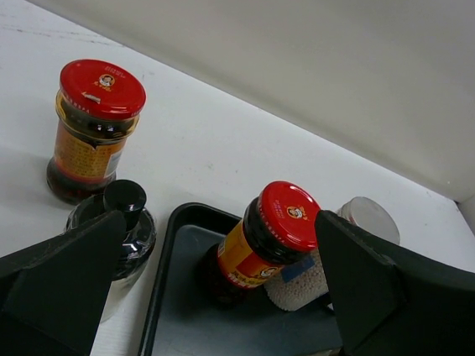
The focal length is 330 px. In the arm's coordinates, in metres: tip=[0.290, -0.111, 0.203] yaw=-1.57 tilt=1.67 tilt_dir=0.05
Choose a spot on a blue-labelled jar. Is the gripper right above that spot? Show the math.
Blue-labelled jar: at (302, 279)
Spot straight below the gripper: (111, 348)
Error right in the picture ~ 0.158 m
Error up in the picture ~ 0.072 m
Picture right, in the arm's axes = (cos(yaw), sin(yaw)) = (cos(-1.57), sin(-1.57)) = (0.001, -1.000)
Picture up, in the arm's axes = (-sin(yaw), cos(yaw)) = (1.000, 0.001)
Move = error right * picture right + error up * picture up = 0.158 * (0.001, -1.000) + 0.072 * (1.000, 0.001) = (0.072, -0.158) m
Target = tip + move = (0.290, -0.111) + (0.072, -0.158) = (0.362, -0.269) m
Distance to move = sqrt(0.072**2 + (-0.158)**2) = 0.174 m
Lined up (within 0.02 m)? 0.174 >= 0.02, so no
